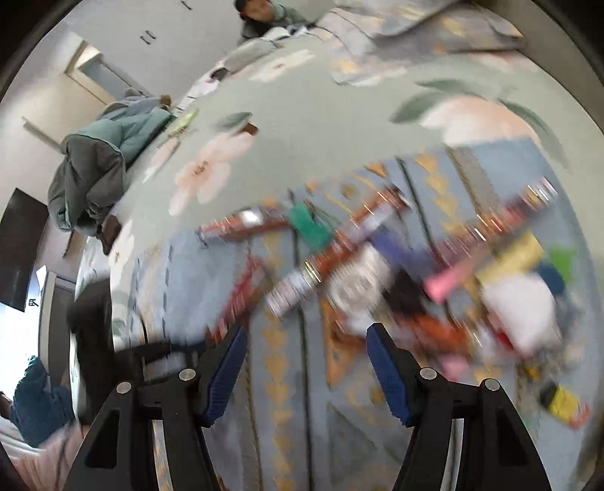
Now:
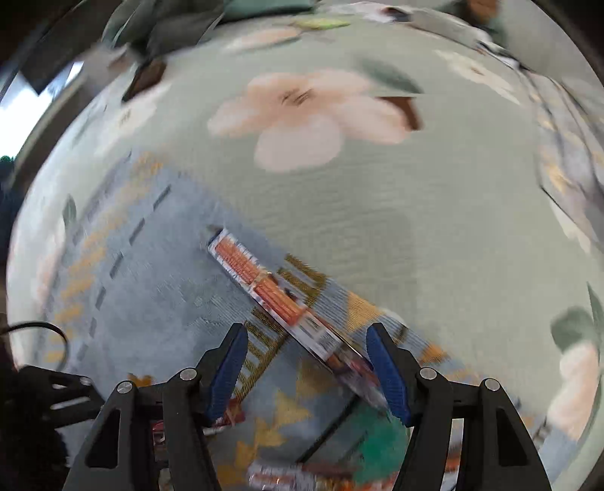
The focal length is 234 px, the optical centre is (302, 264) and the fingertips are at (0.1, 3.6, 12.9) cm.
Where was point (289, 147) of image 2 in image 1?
[211, 187]
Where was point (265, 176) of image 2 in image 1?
[209, 204]
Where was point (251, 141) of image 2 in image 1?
[194, 199]
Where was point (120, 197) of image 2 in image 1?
[148, 277]
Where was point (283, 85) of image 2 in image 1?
[191, 168]
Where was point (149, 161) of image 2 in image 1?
[153, 249]
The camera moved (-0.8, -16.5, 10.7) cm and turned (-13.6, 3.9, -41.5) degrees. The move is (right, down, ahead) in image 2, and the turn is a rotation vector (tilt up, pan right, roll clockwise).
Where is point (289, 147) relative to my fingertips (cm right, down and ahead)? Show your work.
In image 1: (211, 187)
Lens distortion: too large to triangulate
Depth by eye: about 17.6 cm
Right of the camera: about -1.0 cm
Down from the camera: about -9.7 cm
From the fingertips = (right, down, depth) - fingertips = (-1.0, -9.7, 17.6) - (0.1, 3.6, 12.9) = (-1.1, -13.3, 4.7) cm
Would the fingertips close on that exact spot? no
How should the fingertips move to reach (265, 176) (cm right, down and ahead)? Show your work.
In image 1: (209, 204)
Lens distortion: too large to triangulate
Depth by eye: about 16.9 cm
Right of the camera: about -2.8 cm
Down from the camera: about -6.8 cm
From the fingertips = (right, down, depth) - fingertips = (-2.8, -6.8, 16.9) - (0.1, 3.6, 12.9) = (-2.9, -10.4, 4.0) cm
Would the fingertips close on that exact spot? no
